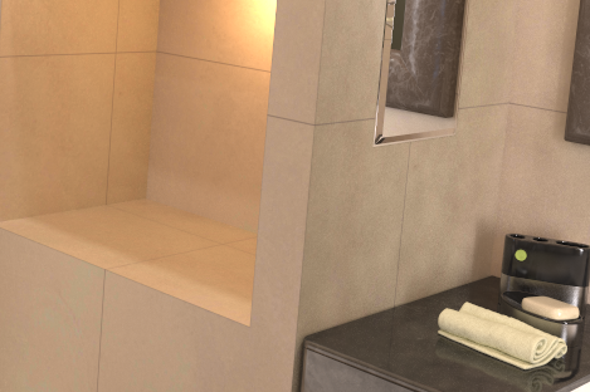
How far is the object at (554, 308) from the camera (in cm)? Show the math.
Opposite edges: (522, 299), (578, 318)
Physical size ≈ 8.2 cm
Size in pixels = √((578 - 522)² + (318 - 299)²) = 59 px
Focal length ≈ 1120 px
Distance = focal length × physical size / size in pixels = 1120 × 8.2 / 59 = 155.7 cm
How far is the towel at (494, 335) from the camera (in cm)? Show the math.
Opposite edges: (440, 313), (558, 358)
Physical size ≈ 16.8 cm
Size in pixels = √((558 - 440)² + (358 - 313)²) = 126 px
Distance = focal length × physical size / size in pixels = 1120 × 16.8 / 126 = 149.3 cm
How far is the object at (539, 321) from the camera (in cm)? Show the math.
Opposite edges: (502, 292), (582, 331)
Physical size ≈ 12.5 cm
Size in pixels = √((582 - 502)² + (331 - 292)²) = 89 px
Distance = focal length × physical size / size in pixels = 1120 × 12.5 / 89 = 157.3 cm
